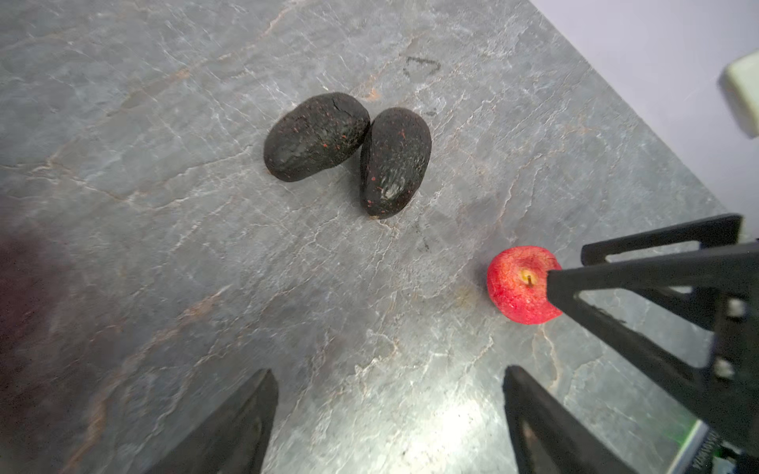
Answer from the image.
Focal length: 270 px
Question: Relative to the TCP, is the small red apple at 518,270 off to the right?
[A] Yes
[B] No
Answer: A

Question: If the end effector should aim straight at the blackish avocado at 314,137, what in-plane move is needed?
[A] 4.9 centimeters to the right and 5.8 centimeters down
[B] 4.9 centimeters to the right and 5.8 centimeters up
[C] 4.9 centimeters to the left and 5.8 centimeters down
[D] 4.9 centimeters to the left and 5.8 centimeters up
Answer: D

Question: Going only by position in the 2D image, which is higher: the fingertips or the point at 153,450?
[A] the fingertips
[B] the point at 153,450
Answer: A

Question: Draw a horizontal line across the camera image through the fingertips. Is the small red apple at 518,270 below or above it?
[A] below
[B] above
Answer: B

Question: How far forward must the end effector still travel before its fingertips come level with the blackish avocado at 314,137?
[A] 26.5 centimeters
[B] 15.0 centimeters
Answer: B

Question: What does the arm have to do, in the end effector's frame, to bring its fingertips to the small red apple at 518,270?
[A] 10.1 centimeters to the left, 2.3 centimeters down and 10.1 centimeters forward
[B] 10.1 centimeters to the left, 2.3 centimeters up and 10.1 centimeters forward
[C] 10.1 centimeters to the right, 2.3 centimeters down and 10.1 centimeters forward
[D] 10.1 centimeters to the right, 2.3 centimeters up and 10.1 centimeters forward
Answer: C

